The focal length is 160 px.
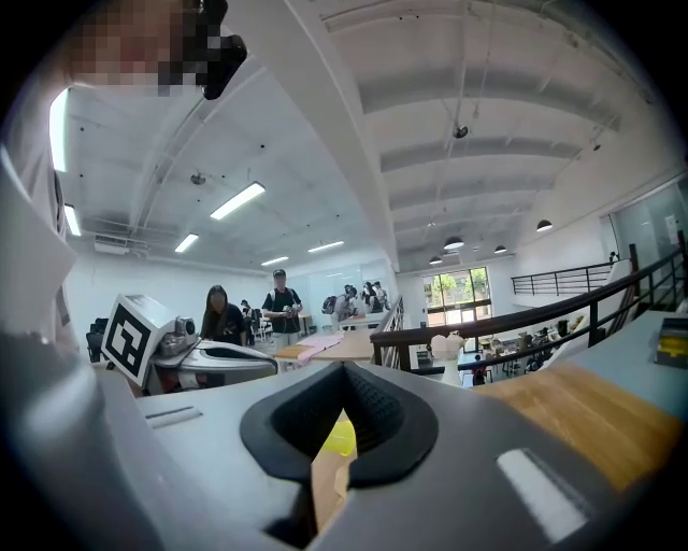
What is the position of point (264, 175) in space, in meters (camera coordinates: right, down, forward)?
(-1.499, -1.992, 2.652)

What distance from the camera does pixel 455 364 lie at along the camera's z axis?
497 mm

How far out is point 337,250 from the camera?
5.866 metres

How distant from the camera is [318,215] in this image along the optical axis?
4.508m

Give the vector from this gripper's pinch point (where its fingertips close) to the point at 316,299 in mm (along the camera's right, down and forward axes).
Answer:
(-950, 705, 5774)

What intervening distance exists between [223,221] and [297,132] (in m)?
3.253

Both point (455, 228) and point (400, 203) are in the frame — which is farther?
point (455, 228)

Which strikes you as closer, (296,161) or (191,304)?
(296,161)

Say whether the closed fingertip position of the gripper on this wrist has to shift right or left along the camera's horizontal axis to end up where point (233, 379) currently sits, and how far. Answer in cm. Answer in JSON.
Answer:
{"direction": "left", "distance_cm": 10.5}

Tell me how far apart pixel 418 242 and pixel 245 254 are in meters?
7.080

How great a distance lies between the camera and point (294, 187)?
318.0 cm

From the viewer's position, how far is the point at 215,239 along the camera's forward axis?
4.565 metres

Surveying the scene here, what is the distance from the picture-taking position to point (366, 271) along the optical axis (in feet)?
18.435

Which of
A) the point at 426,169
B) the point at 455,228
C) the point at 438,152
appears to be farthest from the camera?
the point at 455,228

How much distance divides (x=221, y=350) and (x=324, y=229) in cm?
543.4

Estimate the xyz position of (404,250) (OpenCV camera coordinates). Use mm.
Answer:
(2658, -1236, 6640)

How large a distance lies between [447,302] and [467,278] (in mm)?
1322

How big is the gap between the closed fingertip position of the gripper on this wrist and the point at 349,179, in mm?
1384

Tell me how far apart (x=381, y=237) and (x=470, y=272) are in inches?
216.47

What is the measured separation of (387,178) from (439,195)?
5.390 feet

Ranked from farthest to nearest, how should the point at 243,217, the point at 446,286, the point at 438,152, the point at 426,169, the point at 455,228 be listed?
1. the point at 446,286
2. the point at 455,228
3. the point at 243,217
4. the point at 426,169
5. the point at 438,152

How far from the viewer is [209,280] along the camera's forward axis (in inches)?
182.81

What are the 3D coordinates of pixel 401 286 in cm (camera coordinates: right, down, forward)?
(248.4, 32.7, 661.7)

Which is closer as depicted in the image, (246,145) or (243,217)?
(246,145)

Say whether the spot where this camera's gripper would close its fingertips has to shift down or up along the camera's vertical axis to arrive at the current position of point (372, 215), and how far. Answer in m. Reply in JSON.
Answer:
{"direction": "up", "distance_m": 0.830}

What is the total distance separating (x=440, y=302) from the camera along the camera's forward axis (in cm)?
609.5

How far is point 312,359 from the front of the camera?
53.26 inches
